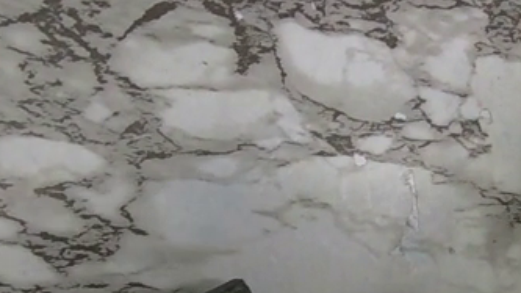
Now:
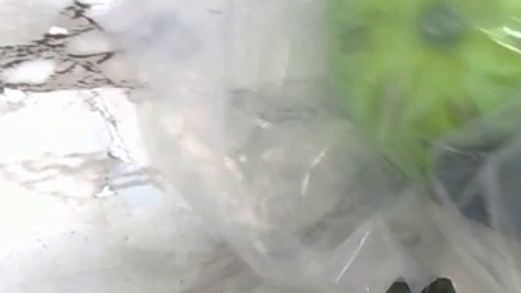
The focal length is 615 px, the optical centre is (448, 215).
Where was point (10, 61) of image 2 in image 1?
[364, 133]
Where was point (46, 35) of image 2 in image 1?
[392, 118]
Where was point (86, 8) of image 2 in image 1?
[423, 103]
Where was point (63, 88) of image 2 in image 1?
[391, 162]
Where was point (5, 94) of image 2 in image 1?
[354, 158]
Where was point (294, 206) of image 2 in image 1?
out of view
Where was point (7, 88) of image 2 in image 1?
[356, 153]
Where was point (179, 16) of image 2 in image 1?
[481, 123]
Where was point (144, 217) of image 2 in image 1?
[417, 278]
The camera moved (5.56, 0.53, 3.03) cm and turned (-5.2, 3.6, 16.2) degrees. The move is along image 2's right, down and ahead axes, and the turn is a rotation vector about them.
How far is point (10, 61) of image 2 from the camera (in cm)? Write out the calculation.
Match in image 1: (364, 133)
Lens distortion: too large to triangulate
Estimated depth ≈ 13.4 cm
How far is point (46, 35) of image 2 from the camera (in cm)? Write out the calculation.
Match in image 1: (392, 118)
Lens distortion: too large to triangulate
Estimated depth ≈ 13.8 cm
